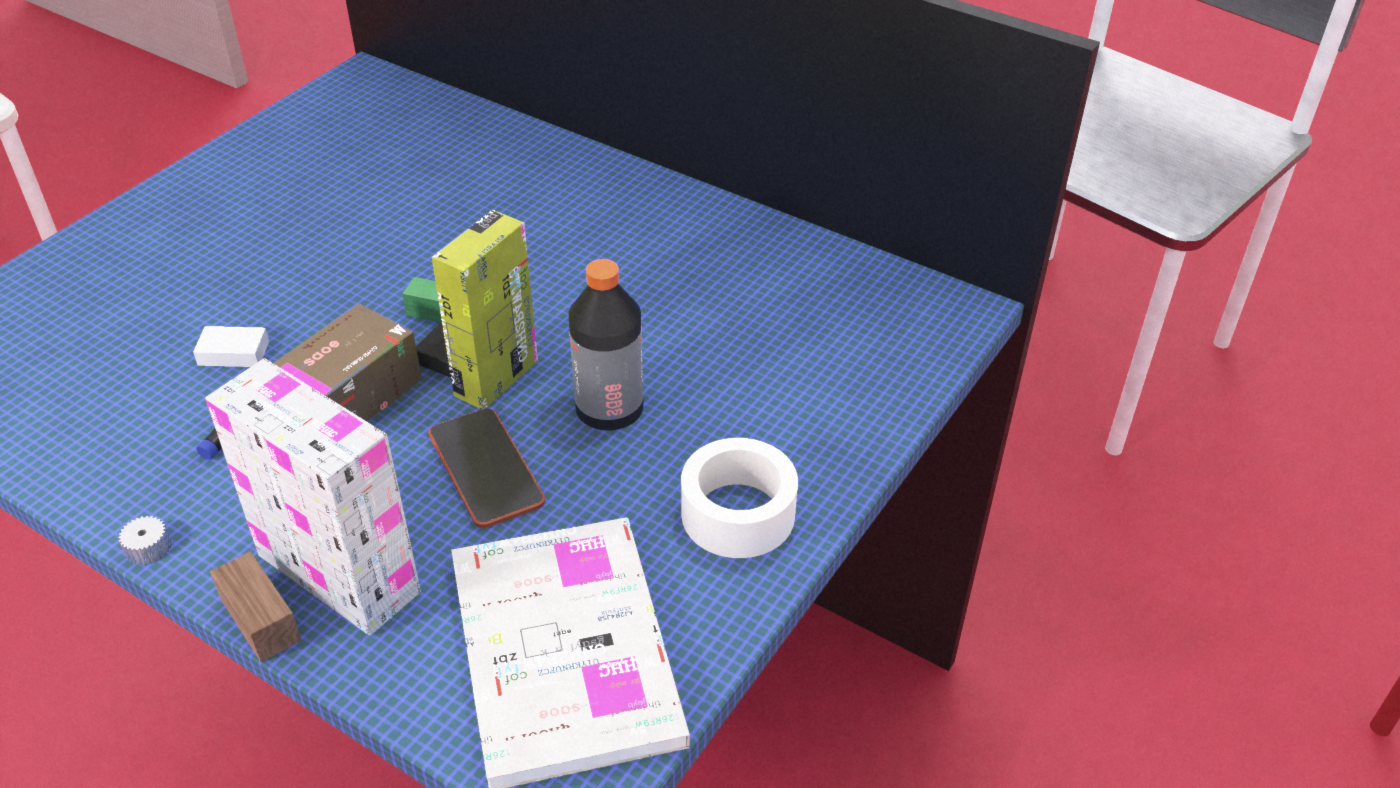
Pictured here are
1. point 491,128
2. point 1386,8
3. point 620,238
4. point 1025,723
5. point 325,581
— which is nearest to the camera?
point 325,581

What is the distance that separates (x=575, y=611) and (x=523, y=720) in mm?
114

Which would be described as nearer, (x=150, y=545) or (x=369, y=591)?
(x=369, y=591)

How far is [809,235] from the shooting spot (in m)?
1.581

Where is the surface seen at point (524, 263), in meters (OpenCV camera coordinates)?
(-0.172, -0.128, 1.322)

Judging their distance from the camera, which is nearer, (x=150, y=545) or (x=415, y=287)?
(x=150, y=545)

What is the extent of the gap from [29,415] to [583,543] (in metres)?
0.597

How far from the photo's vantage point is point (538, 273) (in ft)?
5.002

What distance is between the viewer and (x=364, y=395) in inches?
52.26

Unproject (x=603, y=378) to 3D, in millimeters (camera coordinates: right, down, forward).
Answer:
(-93, -15, 1294)

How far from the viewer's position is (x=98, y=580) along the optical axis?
6.790ft

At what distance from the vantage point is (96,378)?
1.392 m

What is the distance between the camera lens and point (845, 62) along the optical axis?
4.712ft

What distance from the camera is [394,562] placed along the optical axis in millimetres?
1140

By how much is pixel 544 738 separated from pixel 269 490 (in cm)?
30.6

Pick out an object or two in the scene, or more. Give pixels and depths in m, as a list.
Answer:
- phone (486, 468): 1.293 m
- book (565, 654): 1.124 m

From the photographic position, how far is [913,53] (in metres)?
1.382

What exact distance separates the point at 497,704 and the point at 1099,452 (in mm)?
1473
